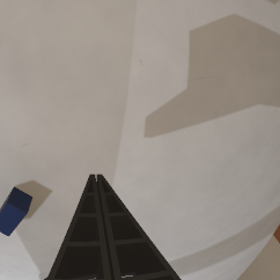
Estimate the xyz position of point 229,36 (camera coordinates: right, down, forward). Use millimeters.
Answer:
(88, -89, 152)

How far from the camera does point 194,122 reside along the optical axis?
0.177 m

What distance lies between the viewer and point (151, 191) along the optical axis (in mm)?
199

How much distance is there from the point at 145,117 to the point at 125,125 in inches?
0.69

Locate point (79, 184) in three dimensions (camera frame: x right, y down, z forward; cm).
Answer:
(-5.5, 4.2, 17.4)

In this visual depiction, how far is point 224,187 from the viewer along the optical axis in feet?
0.757

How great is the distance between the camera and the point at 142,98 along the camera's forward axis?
0.507 feet

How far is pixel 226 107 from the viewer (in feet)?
0.593

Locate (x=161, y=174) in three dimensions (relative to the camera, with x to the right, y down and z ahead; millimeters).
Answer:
(22, 33, 193)

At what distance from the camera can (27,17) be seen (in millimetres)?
104

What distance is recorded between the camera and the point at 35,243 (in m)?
0.200

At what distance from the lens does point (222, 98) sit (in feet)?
0.577

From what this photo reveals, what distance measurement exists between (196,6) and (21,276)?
1.421 ft

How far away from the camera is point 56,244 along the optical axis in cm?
20.7
